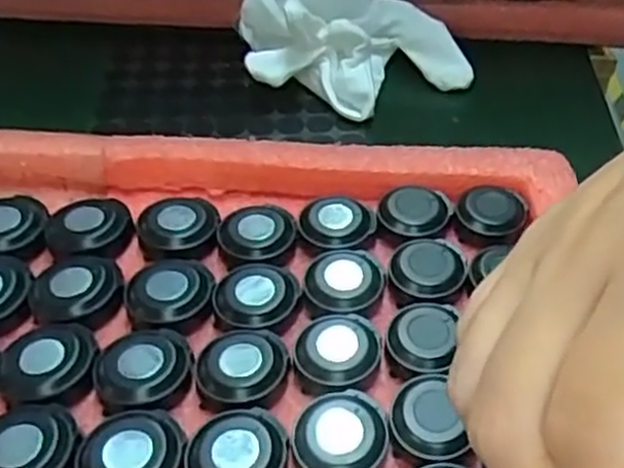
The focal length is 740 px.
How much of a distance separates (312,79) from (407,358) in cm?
19.5

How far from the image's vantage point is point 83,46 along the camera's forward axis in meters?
0.46

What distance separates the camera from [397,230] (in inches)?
11.63

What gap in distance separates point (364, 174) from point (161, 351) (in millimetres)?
112

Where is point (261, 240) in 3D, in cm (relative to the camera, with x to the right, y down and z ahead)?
(-1.8, 0.2, 29.0)

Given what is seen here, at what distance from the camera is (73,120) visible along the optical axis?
510mm

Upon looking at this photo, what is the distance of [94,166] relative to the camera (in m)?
0.32

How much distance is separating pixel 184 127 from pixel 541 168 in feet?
0.94

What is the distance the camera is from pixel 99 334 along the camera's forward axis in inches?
10.74

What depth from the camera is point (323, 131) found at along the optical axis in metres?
0.38

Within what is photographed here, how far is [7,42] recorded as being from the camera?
0.46m

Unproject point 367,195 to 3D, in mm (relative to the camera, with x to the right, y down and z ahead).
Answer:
(25, -16, 319)

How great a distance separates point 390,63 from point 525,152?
13.5cm

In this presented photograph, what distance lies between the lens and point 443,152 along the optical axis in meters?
0.32

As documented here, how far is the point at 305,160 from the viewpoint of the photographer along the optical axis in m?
0.32

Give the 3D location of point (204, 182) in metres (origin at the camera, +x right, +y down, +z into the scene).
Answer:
(-0.044, -0.022, 0.324)

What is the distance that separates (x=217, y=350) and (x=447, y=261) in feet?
0.29

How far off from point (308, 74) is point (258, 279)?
161 mm
